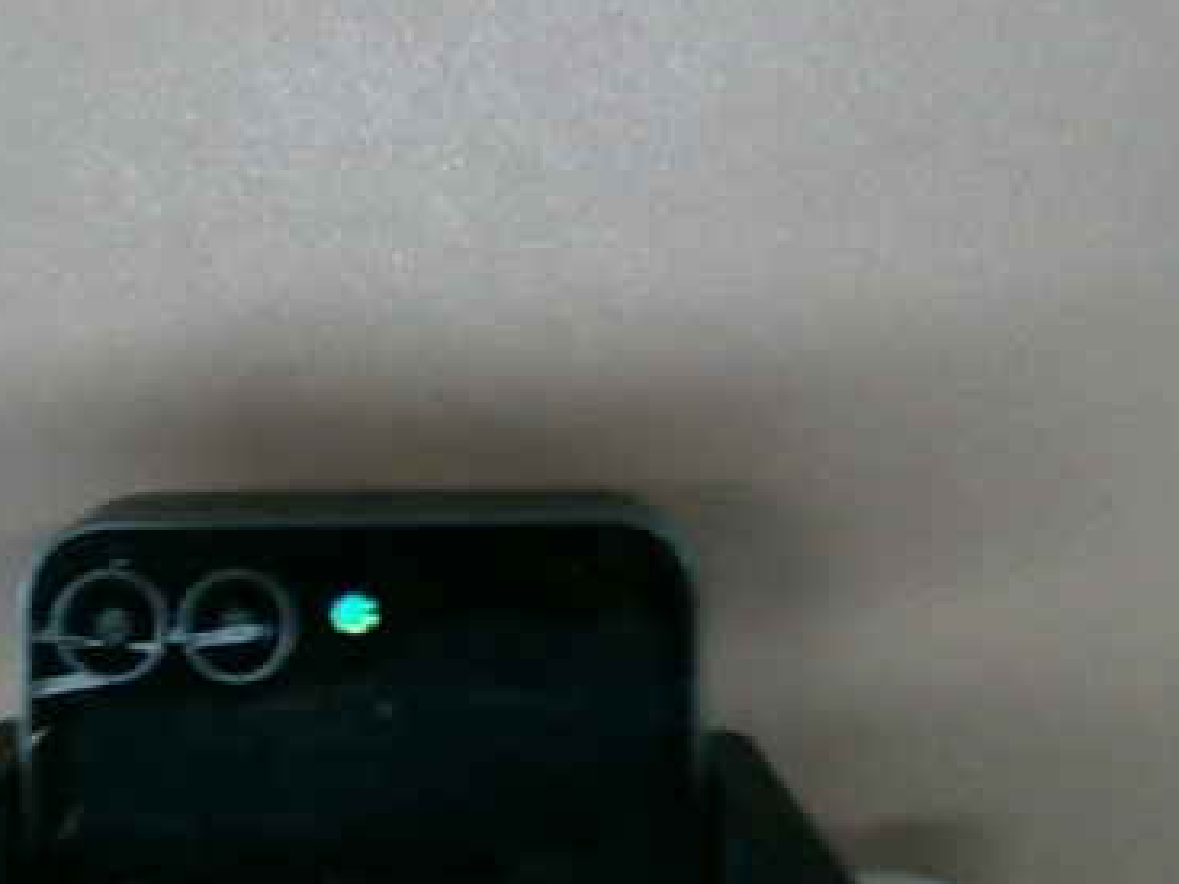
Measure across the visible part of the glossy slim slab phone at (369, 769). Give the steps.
Physical span ≈ 6.9 cm
Edge pixels: (27, 769), (692, 769)
Span in the image = 692 - 27 = 665 px
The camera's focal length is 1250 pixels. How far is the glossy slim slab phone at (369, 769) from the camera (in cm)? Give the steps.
Depth = focal length * physical span / span in the image = 1250 * 6.9 / 665 = 13.0 cm
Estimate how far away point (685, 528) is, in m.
0.142
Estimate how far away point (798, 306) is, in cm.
14.1
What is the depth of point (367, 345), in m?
0.142
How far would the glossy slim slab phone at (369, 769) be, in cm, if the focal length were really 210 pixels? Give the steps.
Depth = focal length * physical span / span in the image = 210 * 6.9 / 665 = 2.2 cm
